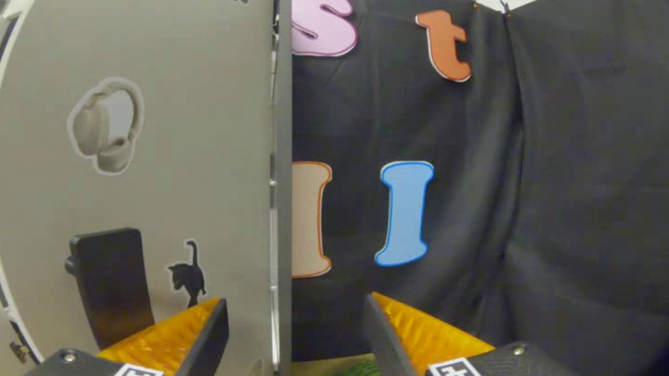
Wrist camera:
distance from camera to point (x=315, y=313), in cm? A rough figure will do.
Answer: About 73 centimetres
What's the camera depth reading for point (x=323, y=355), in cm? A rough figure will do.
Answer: About 77 centimetres
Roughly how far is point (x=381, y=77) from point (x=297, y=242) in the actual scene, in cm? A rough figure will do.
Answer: About 51 centimetres
